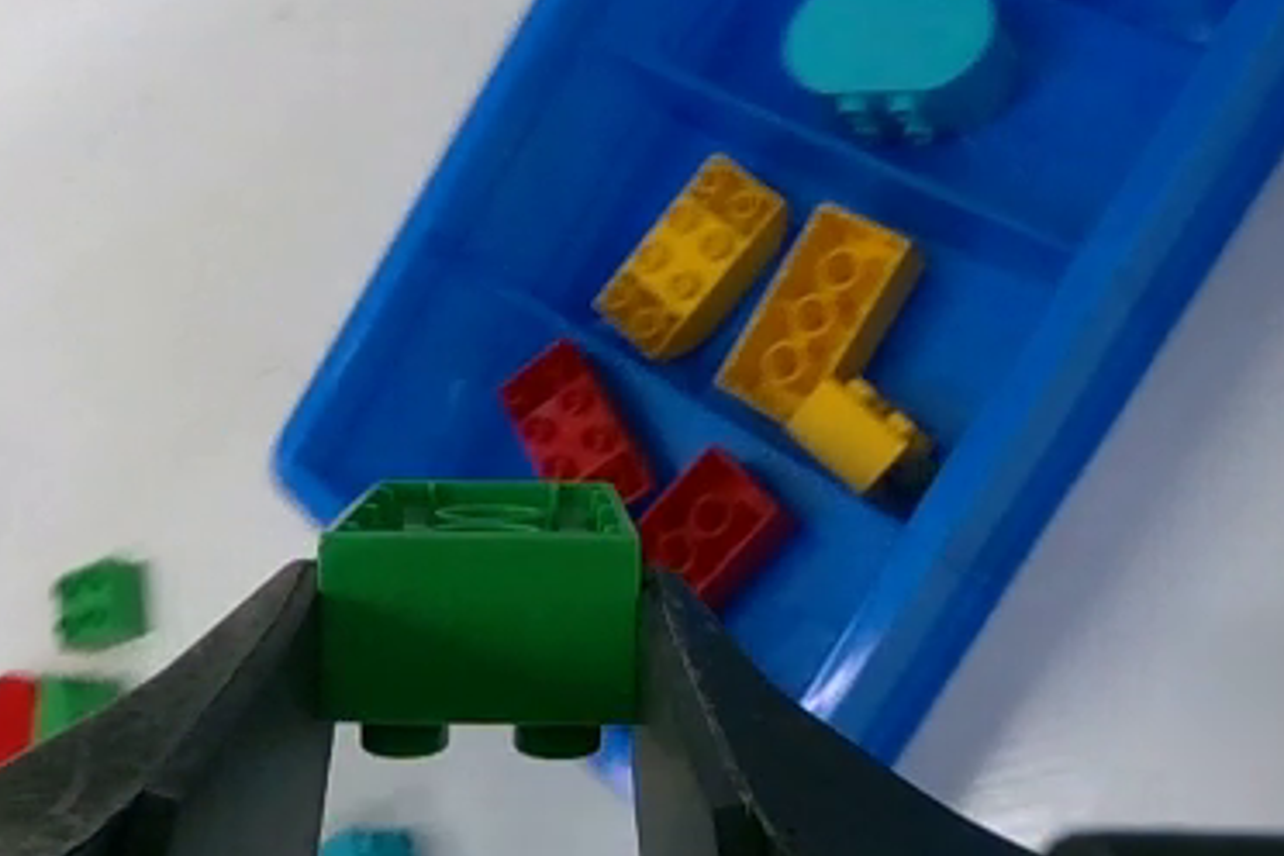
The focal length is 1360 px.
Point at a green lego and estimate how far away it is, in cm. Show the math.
Location: (108, 591)
Opposite edges: (100, 560), (100, 650)
Apparent span = 650 - 560 = 90 px
Real span ≈ 3.6 cm
Depth = focal length * real span / apparent span = 1360 * 3.6 / 90 = 54.4 cm
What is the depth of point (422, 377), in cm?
44.5
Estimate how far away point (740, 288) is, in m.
0.436
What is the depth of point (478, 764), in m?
0.461
